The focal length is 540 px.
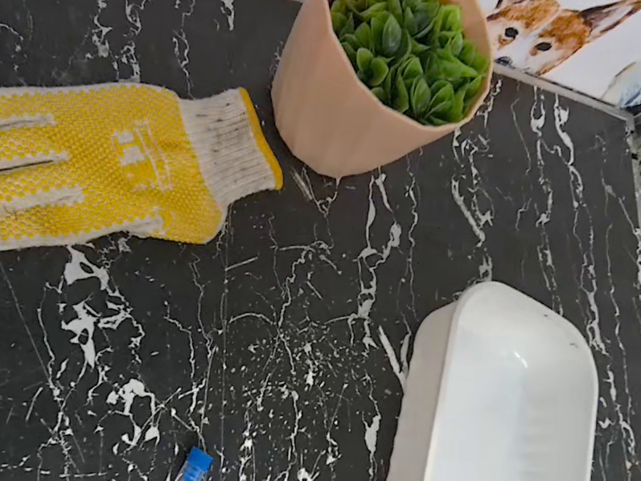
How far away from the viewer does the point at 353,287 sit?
0.448 m

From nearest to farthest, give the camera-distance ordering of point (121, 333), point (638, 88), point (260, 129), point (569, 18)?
1. point (121, 333)
2. point (260, 129)
3. point (569, 18)
4. point (638, 88)

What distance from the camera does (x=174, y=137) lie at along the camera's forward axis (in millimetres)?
397

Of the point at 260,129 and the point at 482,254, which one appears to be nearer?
the point at 260,129

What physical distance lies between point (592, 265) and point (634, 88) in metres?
0.236

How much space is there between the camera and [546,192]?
0.595 metres

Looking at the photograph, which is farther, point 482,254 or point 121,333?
point 482,254

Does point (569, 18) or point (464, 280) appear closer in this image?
point (464, 280)

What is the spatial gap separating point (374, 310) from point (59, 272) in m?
0.242

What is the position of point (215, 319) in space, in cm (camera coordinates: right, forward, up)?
(-7.6, 38.4, -5.5)

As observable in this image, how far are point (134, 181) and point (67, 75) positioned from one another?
3.30 inches

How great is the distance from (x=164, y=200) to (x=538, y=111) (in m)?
0.436

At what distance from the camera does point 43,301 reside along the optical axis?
1.098ft

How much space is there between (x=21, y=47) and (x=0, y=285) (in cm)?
15.2

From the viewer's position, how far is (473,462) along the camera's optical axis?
456 mm

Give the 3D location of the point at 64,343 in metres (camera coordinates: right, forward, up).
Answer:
(-0.164, 0.333, -0.063)

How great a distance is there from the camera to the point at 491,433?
0.474 meters

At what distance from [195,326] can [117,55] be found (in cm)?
19.1

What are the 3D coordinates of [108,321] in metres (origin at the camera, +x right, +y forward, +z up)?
(-0.141, 0.350, -0.051)

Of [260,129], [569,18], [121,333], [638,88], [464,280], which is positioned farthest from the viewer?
[638,88]

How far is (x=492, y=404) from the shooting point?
48.4 centimetres

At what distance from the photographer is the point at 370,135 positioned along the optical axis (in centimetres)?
37.6

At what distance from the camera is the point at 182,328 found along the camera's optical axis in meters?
0.371
